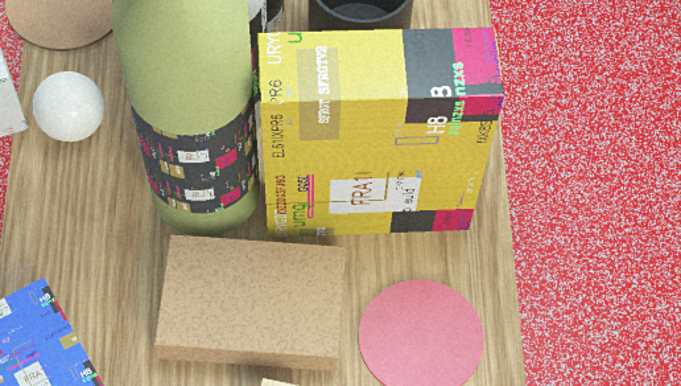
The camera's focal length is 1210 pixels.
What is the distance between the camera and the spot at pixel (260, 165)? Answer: 39.5 inches from the camera.
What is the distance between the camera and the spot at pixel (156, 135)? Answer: 33.3 inches, roughly.
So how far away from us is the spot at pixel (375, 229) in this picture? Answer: Around 38.1 inches.
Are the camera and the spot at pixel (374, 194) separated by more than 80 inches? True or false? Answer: false
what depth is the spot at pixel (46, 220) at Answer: That's 38.4 inches.
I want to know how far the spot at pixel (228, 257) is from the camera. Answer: Approximately 36.6 inches.
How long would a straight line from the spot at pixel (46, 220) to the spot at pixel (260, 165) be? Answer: 7.0 inches
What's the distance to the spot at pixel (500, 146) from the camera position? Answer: 40.1 inches or so.
